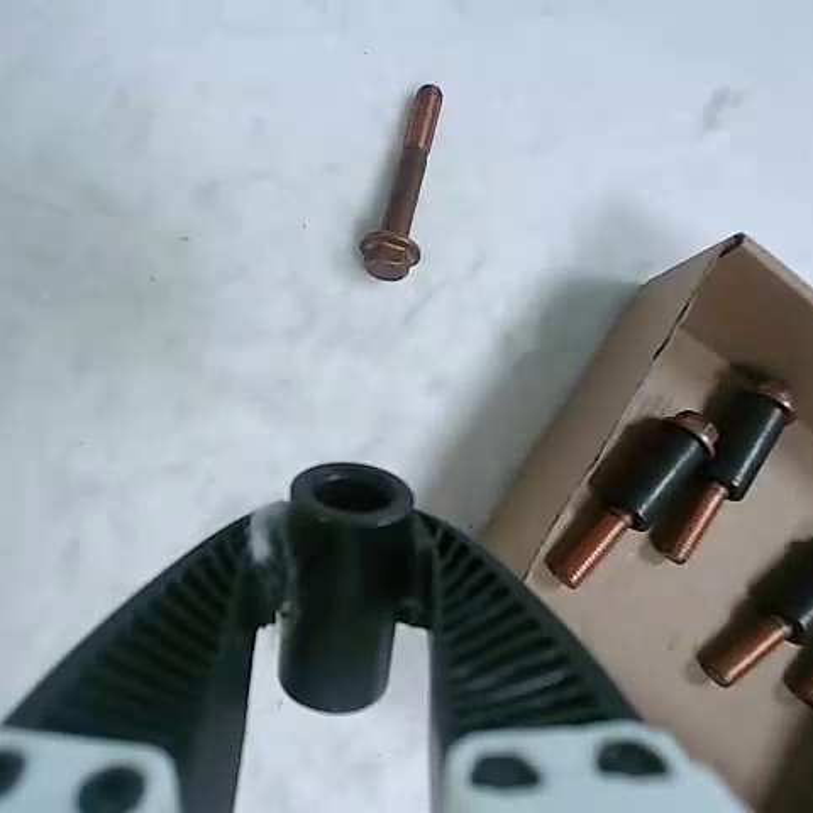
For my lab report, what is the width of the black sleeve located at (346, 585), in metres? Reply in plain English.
The real width of the black sleeve located at (346, 585) is roughly 0.019 metres.
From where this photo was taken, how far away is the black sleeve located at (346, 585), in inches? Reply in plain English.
The black sleeve located at (346, 585) lies at roughly 4.6 inches from the camera.
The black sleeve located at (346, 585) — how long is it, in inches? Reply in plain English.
The length of the black sleeve located at (346, 585) is about 1.6 inches.
